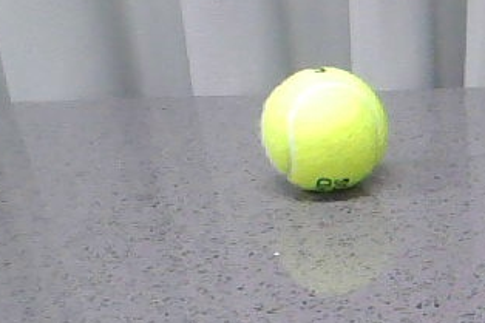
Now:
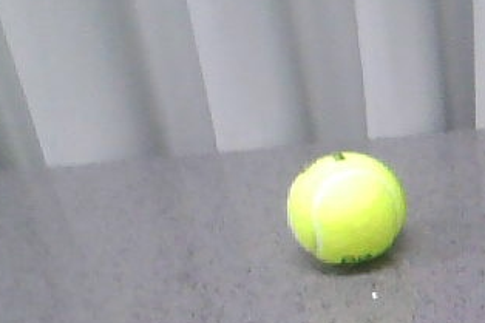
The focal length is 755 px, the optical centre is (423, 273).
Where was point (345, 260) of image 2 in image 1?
[320, 183]
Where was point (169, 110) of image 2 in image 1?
[144, 49]
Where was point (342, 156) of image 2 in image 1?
[322, 69]
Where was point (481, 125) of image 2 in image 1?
[470, 84]
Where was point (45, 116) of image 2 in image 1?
[12, 46]
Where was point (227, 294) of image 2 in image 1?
[191, 213]
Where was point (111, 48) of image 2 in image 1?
out of view
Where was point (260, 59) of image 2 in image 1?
out of view
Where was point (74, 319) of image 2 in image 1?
[21, 229]
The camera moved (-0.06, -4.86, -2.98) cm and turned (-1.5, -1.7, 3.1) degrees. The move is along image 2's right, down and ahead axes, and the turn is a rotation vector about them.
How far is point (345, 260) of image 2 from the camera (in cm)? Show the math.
Same point in image 1: (320, 183)
Lens distortion: small
Corrected for the turn = (320, 183) rotated by (1.5, 1.7, -3.1) degrees = (337, 168)
Disparity in y = 168 - 260 = -92 px
Pixels from centre = 168 - 273 = -105 px
Depth = (focal length × move down - pixels from centre × move ahead) / disparity = (755 × (-4.86) - (-105) × (-2.98)) / (-92) = (-3669.3 - 312.9) / (-92) = -3982.2 / (-92) = 43.3 cm
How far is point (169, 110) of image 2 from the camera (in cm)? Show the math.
Same point in image 1: (144, 49)
Lens distortion: small
Corrected for the turn = (144, 49) rotated by (1.5, 1.7, -3.1) degrees = (155, 45)
Disparity in y = 45 - 110 = -65 px
Pixels from centre = 45 - 273 = -228 px
Depth = (focal length × move down - pixels from centre × move ahead) / disparity = (755 × (-4.86) - (-228) × (-2.98)) / (-65) = (-3669.3 - 679.44) / (-65) = -4348.74 / (-65) = 66.9 cm
